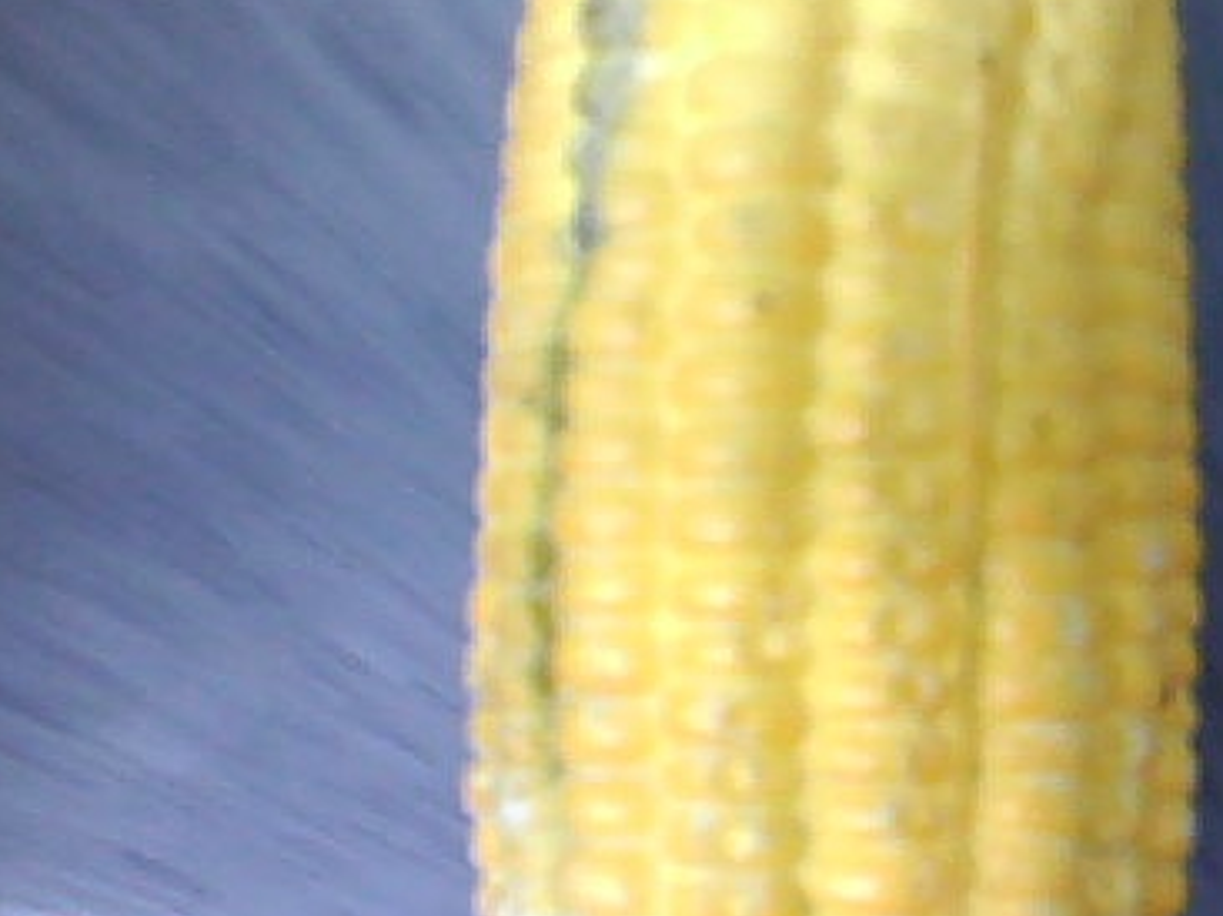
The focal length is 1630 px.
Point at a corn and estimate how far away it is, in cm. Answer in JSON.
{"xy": [837, 646], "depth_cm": 8.8}
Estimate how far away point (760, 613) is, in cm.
8.8
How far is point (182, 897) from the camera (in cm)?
20.8
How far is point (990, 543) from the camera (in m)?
0.09
